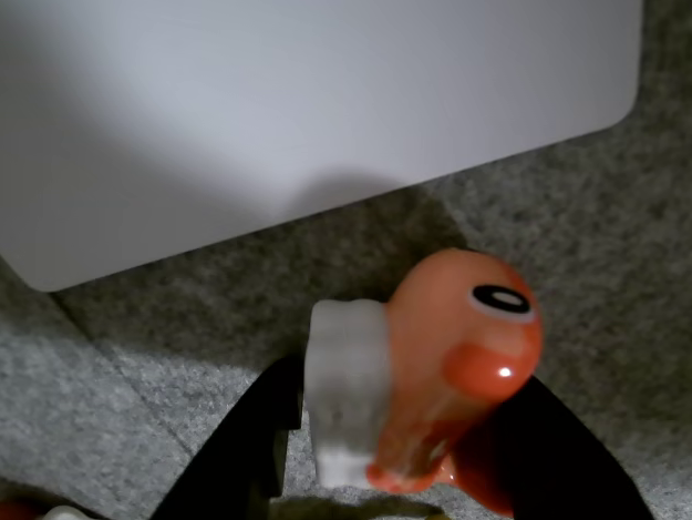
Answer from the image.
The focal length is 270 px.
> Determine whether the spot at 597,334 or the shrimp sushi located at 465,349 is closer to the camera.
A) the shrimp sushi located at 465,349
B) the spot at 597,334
A
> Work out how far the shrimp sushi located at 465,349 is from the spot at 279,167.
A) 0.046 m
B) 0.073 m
B
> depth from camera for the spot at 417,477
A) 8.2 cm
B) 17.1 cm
A
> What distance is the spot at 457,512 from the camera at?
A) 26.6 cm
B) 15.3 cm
B
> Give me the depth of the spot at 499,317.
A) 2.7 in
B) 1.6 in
A
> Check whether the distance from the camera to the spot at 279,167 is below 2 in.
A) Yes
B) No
B
